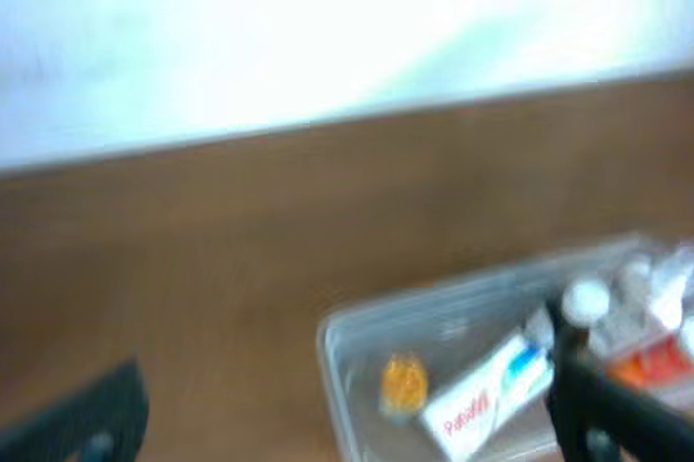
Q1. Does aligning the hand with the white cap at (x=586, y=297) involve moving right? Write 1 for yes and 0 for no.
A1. 1

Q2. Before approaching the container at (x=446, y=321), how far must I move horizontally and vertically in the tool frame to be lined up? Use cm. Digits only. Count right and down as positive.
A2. (9.1, 18.3)

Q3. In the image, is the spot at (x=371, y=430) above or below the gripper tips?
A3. below

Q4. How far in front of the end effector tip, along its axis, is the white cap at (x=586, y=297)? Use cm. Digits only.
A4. 20.3

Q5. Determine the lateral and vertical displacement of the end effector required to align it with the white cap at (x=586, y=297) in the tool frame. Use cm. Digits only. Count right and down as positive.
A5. (18.6, 11.9)

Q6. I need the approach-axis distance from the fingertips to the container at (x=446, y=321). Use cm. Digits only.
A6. 25.3

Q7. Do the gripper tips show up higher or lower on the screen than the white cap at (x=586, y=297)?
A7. lower

